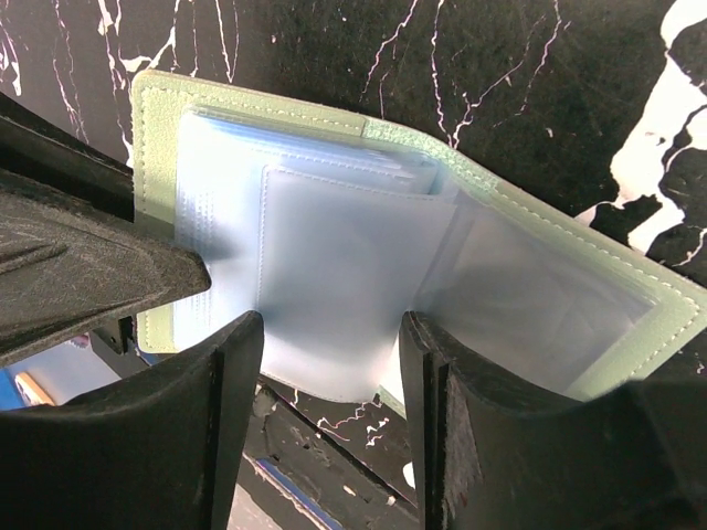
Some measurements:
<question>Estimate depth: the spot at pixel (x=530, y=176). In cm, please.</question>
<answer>11.4 centimeters</answer>
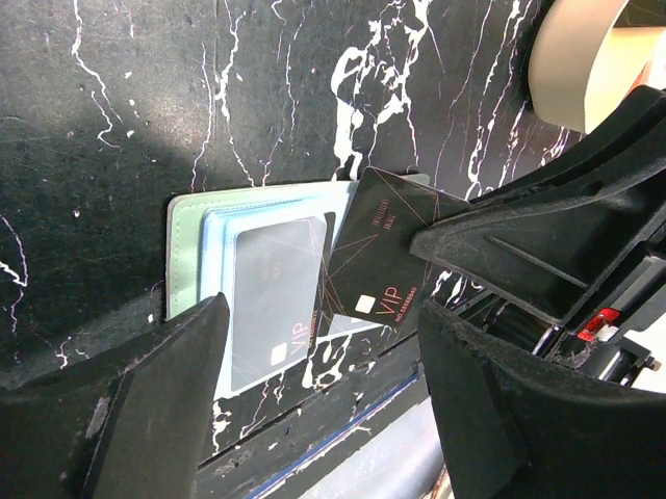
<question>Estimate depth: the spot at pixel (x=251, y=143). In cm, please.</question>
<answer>15.4 centimeters</answer>
